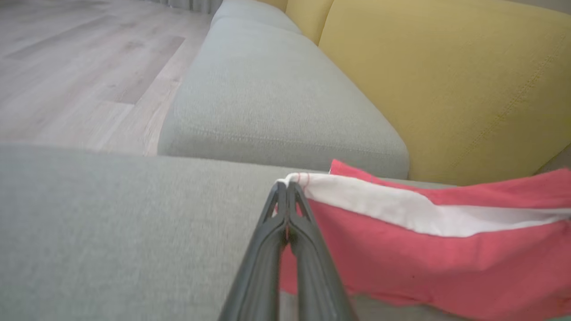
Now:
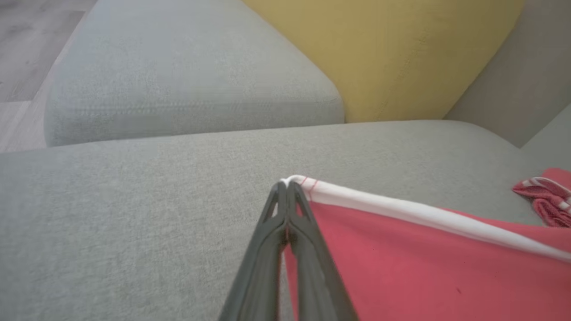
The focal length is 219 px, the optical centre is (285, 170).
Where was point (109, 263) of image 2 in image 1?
[238, 266]
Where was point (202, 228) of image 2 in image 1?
hidden
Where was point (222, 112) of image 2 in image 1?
[303, 150]
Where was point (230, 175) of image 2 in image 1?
hidden
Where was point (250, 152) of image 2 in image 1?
hidden
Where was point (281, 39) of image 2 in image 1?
[356, 90]
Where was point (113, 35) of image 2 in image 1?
[224, 72]
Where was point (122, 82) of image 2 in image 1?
[231, 113]
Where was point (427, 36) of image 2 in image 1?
[507, 112]
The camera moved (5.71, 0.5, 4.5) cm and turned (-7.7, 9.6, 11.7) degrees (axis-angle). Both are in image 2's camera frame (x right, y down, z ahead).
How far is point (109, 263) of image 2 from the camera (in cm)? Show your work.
Match in image 1: (238, 266)
Lens distortion: too large to triangulate
Depth ≈ 13.0 cm
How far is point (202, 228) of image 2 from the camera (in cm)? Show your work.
Match in image 1: hidden, so can't triangulate
Depth ≈ 15.9 cm
